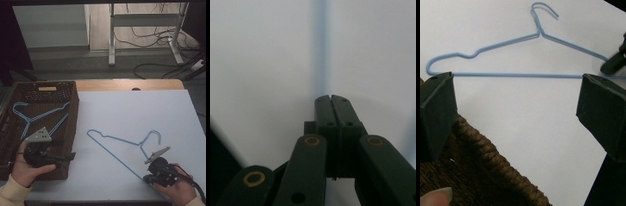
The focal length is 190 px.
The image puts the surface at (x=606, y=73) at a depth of 33.6 cm.
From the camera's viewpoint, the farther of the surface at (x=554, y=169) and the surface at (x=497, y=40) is the surface at (x=497, y=40).
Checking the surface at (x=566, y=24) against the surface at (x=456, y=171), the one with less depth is the surface at (x=456, y=171).
